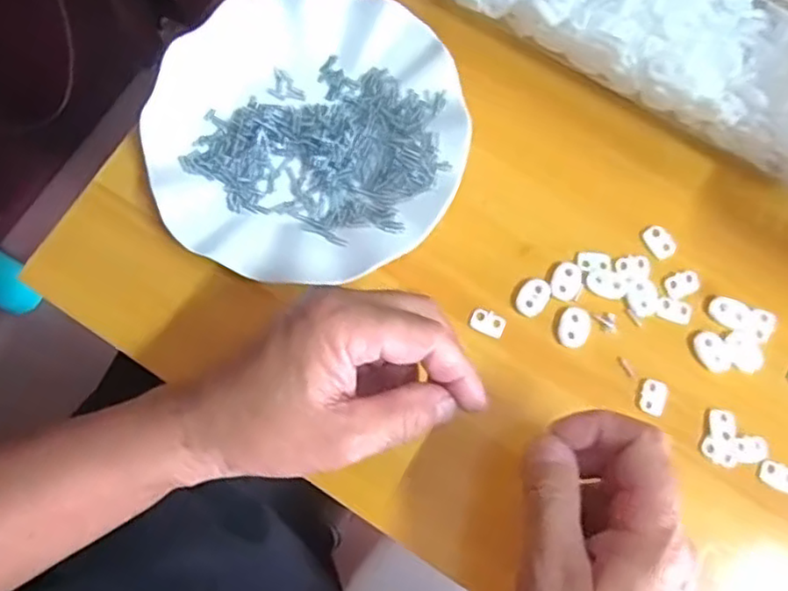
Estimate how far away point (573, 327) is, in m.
0.379
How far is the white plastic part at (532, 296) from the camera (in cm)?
38.6
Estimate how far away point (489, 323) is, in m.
0.380
